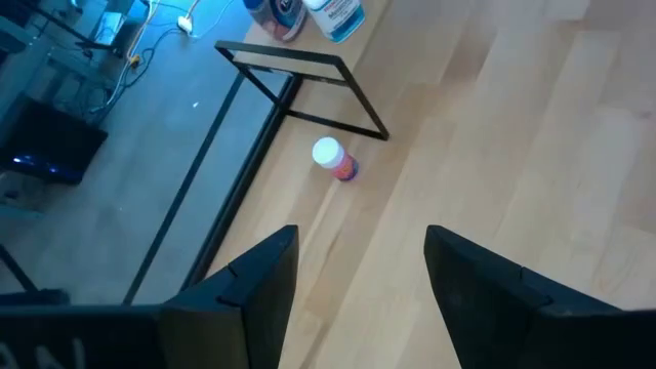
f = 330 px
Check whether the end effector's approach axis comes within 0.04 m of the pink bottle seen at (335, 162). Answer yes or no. No
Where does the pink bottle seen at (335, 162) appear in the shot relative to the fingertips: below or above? Above
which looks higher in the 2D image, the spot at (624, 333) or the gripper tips The gripper tips
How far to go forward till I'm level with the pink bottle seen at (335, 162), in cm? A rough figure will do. Approx. 32 cm
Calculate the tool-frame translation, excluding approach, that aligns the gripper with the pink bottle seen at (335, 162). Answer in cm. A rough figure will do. Left by 1 cm and down by 6 cm
